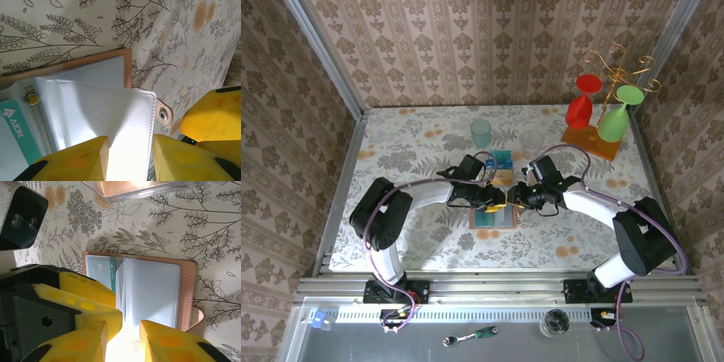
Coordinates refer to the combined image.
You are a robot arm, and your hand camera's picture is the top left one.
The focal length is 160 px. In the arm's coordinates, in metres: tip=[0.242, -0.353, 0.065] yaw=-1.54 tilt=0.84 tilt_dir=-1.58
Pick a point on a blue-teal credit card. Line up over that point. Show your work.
Blue-teal credit card: pixel (14, 125)
Going straight down, the gripper lands at: (131, 142)
Offset right in the image ≈ -0.046 m
Offset up in the image ≈ 0.022 m
Image right, in the arm's axes = (cos(yaw), sin(yaw)) = (cos(-1.54), sin(-1.54)) = (0.031, -1.000)
Image up, in the arm's axes = (-sin(yaw), cos(yaw)) = (1.000, 0.031)
Move = offset right * image right + offset up * image up = -0.046 * (0.031, -1.000) + 0.022 * (1.000, 0.031) = (0.021, 0.047) m
Target = tip + move = (0.242, -0.353) + (0.021, 0.047) = (0.263, -0.306) m
Length of the move = sqrt(0.021^2 + 0.047^2) = 0.051 m
Lined up before moving (within 0.02 m)? 0.051 >= 0.02, so no
